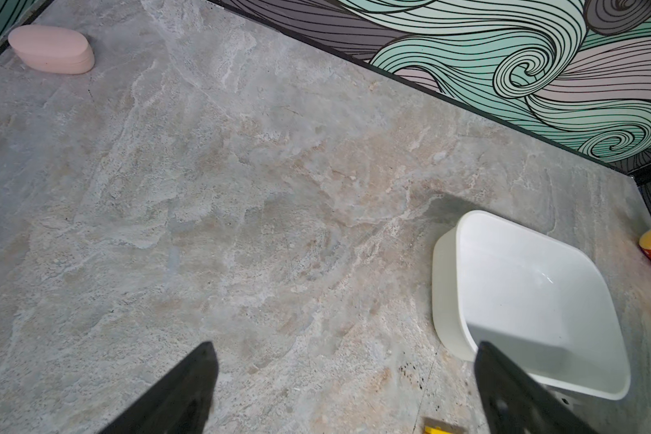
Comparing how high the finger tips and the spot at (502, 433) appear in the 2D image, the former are higher.
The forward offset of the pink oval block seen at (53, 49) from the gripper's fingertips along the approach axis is 249 millimetres.
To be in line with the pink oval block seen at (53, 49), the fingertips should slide 298 millimetres left.
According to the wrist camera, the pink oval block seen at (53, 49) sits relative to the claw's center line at 85 millimetres up.
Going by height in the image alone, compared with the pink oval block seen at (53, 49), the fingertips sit lower.
